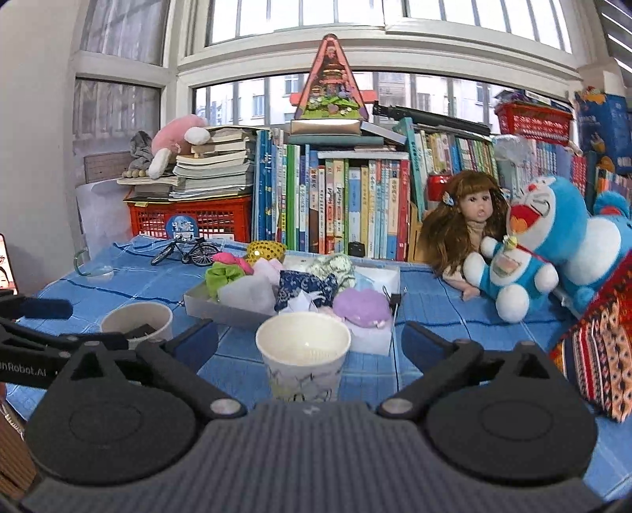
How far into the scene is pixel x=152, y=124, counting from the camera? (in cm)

79.9 cm.

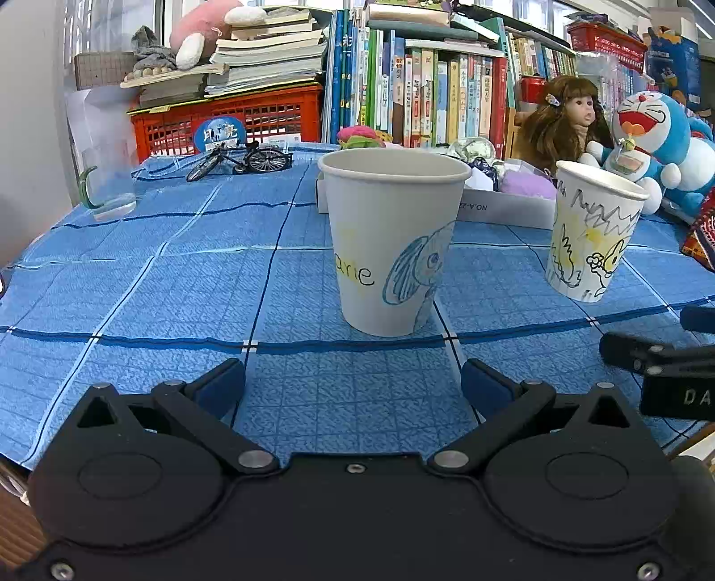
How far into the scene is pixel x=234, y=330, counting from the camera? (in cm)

18.2 cm.

